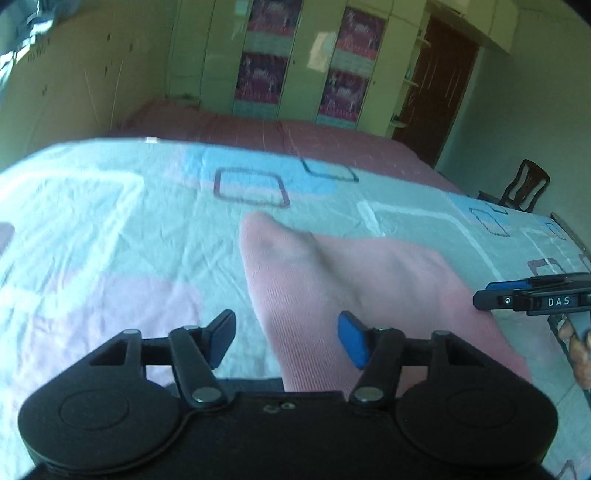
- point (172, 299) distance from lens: 210 mm
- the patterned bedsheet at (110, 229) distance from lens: 248 mm
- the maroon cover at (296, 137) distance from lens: 1410 mm
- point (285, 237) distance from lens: 239 mm
